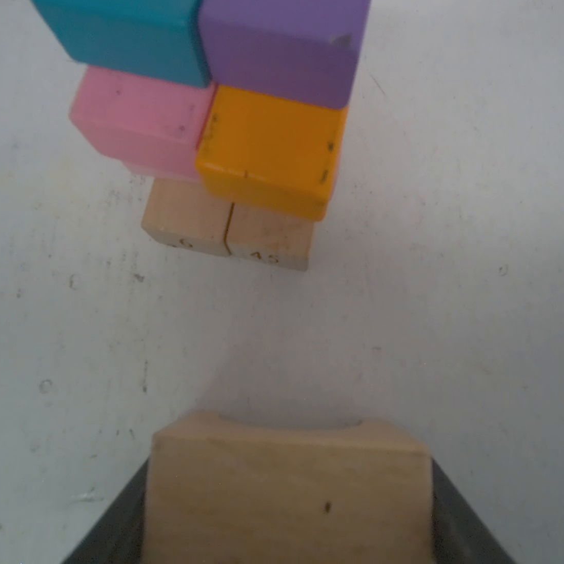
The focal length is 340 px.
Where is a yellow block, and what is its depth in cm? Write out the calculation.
Pixel: (268, 148)
Opposite edges: (202, 138), (337, 165)
Size in pixels = sqrt((337 - 202)**2 + (165 - 138)**2) = 138 px
Real size ~ 3.0 cm
Depth = focal length * real size / size in pixels = 340 * 3.0 / 138 = 7.4 cm
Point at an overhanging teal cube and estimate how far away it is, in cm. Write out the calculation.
Pixel: (118, 1)
Opposite edges: (37, 8), (196, 17)
Size in pixels = sqrt((196 - 37)**2 + (17 - 8)**2) = 159 px
Real size ~ 3.2 cm
Depth = focal length * real size / size in pixels = 340 * 3.2 / 159 = 6.8 cm
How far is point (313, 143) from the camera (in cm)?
7.5
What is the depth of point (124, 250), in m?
0.112
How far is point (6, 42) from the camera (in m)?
0.132
